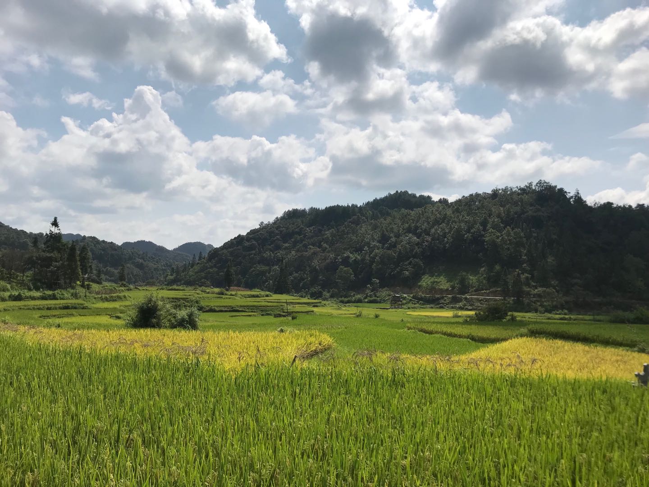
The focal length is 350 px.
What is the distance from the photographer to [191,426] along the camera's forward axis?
4180mm

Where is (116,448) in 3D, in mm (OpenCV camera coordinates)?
(-2292, 2252, 3793)

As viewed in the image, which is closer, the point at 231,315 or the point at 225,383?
the point at 225,383

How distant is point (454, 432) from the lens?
430 cm

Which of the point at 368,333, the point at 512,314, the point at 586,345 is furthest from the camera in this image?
the point at 512,314

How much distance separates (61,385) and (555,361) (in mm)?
14768

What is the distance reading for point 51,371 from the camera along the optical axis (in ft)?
22.2

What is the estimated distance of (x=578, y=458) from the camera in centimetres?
361

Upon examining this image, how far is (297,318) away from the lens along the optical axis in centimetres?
3994

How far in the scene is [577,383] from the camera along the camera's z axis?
7301mm

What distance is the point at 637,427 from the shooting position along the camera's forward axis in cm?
487

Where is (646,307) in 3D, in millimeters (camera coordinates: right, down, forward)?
(42527, 8482, 45562)

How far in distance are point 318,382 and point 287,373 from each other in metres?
0.74

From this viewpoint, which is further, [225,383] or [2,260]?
[2,260]

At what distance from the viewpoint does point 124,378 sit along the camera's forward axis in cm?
640

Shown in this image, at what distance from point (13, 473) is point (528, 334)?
25175 millimetres

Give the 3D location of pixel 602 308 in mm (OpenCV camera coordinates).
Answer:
(39941, 9297, 49594)

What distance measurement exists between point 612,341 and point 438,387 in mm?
18270

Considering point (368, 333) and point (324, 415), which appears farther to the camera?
point (368, 333)

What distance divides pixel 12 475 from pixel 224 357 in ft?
21.4

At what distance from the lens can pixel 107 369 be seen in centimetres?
704

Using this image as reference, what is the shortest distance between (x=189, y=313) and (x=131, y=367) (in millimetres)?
16788

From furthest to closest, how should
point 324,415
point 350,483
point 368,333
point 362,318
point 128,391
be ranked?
point 362,318
point 368,333
point 128,391
point 324,415
point 350,483
